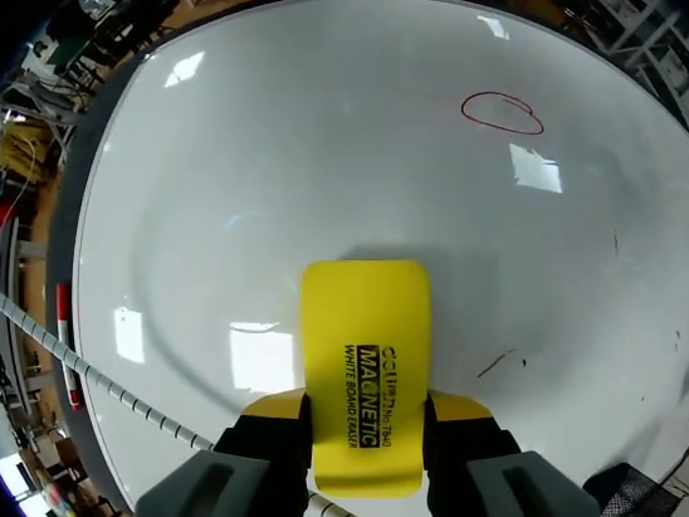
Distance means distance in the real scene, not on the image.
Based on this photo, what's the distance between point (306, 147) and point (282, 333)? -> approximately 9.8 centimetres
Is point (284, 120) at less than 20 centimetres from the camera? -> yes
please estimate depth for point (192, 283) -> approximately 13.4 centimetres
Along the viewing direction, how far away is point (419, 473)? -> approximately 7.7 centimetres
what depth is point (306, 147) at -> approximately 13.5 centimetres
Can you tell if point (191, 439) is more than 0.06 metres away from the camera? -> yes
